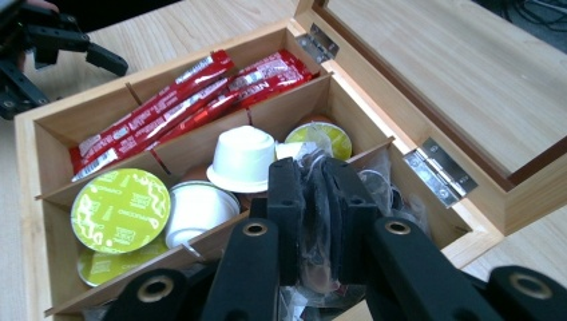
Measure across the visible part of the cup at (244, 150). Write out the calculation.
Physical size ≈ 4.3 cm
Endpoints: (234, 190), (251, 127)
Apparent size = √((251 − 234)² + (190 − 127)²) = 65 px
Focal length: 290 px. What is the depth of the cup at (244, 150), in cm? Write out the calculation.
Distance from the camera = focal length × physical size / apparent size = 290 × 4.3 / 65 = 19.2 cm
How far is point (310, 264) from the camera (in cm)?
8.4
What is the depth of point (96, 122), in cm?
22.8
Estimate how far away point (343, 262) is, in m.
0.08
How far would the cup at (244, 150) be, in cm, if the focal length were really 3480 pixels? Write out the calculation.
Distance from the camera = focal length × physical size / apparent size = 3480 × 4.3 / 65 = 230.2 cm
